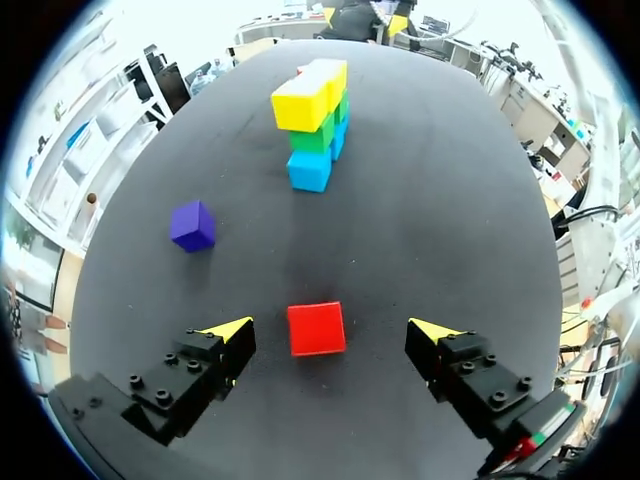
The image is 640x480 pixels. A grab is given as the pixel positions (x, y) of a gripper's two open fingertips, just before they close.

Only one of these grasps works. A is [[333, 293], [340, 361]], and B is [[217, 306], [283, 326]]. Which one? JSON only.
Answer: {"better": "A", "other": "misses"}

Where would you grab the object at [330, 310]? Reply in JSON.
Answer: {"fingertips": [[279, 330], [357, 327]]}

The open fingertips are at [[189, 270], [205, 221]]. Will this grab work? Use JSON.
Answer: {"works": false, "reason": "finger_hits_object"}

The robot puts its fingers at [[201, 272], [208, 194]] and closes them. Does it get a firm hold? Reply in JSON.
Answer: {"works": true}

